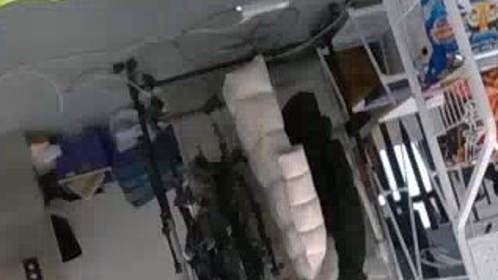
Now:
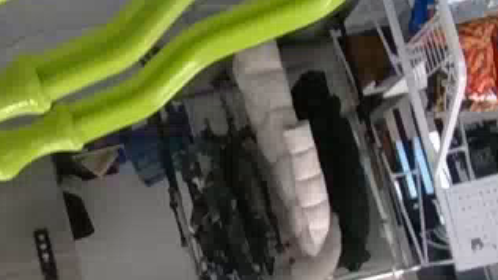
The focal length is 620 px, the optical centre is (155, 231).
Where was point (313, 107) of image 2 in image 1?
[310, 134]
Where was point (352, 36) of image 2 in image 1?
[339, 54]
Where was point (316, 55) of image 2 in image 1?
[304, 73]
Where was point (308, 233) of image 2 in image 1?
[305, 258]
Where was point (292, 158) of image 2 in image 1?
[287, 183]
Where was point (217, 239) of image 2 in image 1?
[213, 266]
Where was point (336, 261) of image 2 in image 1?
out of view
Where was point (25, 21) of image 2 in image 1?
[13, 52]
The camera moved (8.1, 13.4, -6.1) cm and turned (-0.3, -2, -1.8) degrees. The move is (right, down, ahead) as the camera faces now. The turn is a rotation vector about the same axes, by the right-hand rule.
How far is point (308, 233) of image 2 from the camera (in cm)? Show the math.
Match in image 1: (305, 258)
Lens distortion: small
With the camera's turn undone = (305, 258) rotated by (0.3, 2, 1.8) degrees = (327, 260)
Disparity in y = 260 − 233 = 27 px
Pixels from centre = 260 − 231 = 29 px
Depth = (focal length × move down − pixels from centre × move ahead) / disparity = (620 × 13.4 − 29 × (-6.1)) / 27 = (8308 − (-176.9)) / 27 = 8484.9 / 27 = 314.3 cm
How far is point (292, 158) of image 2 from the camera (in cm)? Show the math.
Match in image 1: (287, 183)
Lens distortion: small
With the camera's turn undone = (287, 183) rotated by (0.3, 2, 1.8) degrees = (311, 184)
Disparity in y = 184 − 158 = 26 px
Pixels from centre = 184 − 231 = -47 px
Depth = (focal length × move down − pixels from centre × move ahead) / disparity = (620 × 13.4 − (-47) × (-6.1)) / 26 = (8308 − 286.7) / 26 = 8021.3 / 26 = 308.5 cm
